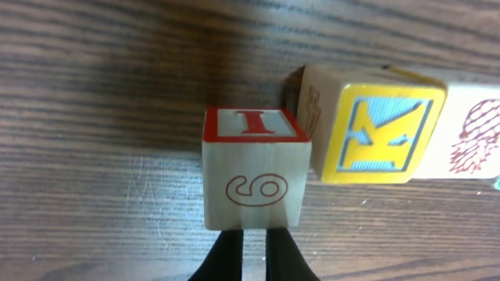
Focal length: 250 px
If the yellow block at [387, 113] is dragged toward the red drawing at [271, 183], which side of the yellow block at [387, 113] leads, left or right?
left
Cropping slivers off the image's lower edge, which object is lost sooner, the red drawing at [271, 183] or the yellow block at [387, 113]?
the red drawing
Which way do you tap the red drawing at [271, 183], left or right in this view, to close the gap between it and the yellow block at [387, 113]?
right
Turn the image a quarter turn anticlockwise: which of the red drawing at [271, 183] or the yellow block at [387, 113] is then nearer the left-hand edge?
the yellow block
